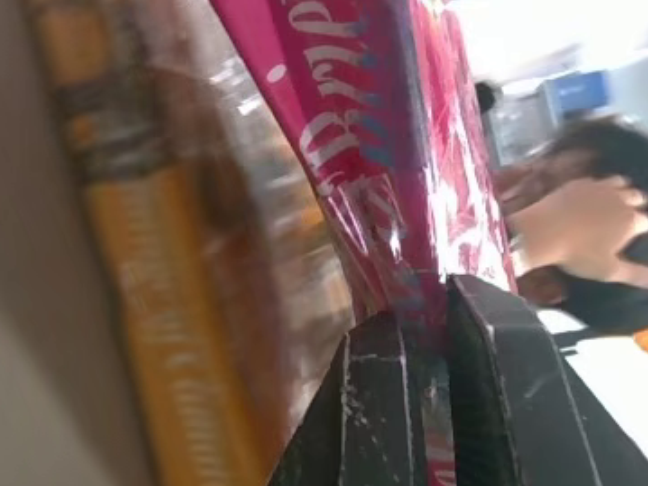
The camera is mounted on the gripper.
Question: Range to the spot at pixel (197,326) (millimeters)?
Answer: 169 mm

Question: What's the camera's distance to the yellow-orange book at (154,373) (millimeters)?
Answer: 169 mm

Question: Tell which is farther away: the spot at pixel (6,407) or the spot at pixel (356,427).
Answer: The spot at pixel (6,407)

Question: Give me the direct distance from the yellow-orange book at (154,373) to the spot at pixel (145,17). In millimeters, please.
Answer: 84 mm

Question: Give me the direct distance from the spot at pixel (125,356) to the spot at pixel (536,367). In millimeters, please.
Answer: 130 mm

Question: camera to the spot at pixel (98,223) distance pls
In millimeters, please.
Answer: 175 mm

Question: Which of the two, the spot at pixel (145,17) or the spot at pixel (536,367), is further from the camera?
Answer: The spot at pixel (145,17)

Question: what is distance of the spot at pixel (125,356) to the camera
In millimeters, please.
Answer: 178 mm

